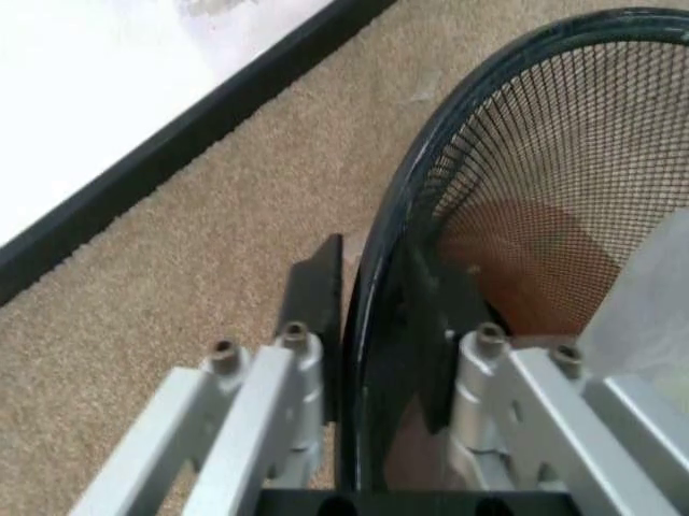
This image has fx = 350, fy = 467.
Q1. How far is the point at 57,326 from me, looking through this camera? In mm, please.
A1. Looks like 328 mm.

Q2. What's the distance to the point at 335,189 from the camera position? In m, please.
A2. It's roughly 0.384 m from the lens.

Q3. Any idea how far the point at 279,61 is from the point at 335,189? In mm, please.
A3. It's about 112 mm.

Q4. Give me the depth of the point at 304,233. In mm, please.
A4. Around 370 mm.

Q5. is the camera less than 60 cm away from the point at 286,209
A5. Yes.

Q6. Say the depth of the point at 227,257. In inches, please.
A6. The depth is 14.1 in.

